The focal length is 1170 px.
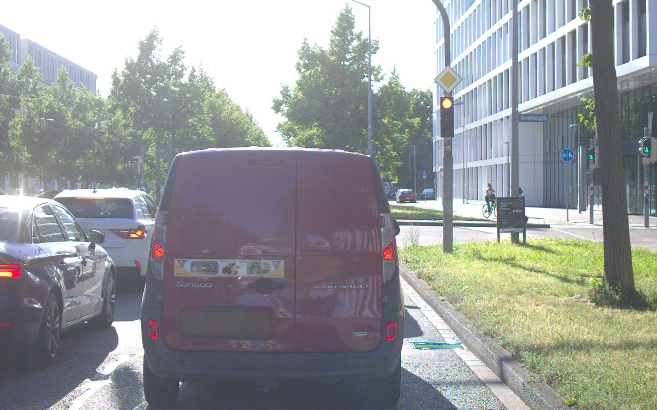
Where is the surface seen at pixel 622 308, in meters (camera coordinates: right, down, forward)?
(3.37, 1.22, 13.35)

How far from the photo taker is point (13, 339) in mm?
8951

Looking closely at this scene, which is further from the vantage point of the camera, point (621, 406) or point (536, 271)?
point (536, 271)

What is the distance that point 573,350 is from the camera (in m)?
10.0

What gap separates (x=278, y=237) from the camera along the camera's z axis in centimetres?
750

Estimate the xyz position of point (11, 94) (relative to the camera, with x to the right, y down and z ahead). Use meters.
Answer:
(-20.76, -6.97, 77.24)

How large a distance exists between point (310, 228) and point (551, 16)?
223 feet

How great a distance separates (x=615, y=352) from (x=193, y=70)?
59.7 m

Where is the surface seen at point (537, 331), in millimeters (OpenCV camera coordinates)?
(2001, 1230, 11097)

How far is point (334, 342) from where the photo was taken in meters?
7.49

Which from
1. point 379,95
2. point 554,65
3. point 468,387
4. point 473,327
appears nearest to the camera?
point 468,387

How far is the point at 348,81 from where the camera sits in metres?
66.1

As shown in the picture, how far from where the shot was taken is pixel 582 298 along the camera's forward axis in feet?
48.2

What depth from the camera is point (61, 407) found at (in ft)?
26.3

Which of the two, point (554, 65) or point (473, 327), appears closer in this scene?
point (473, 327)

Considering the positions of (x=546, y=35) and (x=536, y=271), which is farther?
(x=546, y=35)

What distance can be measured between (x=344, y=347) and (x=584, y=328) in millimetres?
4647

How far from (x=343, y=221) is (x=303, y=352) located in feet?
2.85

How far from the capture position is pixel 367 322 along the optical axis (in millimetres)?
7524

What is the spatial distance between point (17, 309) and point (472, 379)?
365 cm

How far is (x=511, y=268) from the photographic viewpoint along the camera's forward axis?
19.3m

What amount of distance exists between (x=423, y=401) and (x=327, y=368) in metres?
1.29

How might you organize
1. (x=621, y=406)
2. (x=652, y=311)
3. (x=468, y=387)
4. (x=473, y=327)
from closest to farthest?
(x=621, y=406) < (x=468, y=387) < (x=473, y=327) < (x=652, y=311)
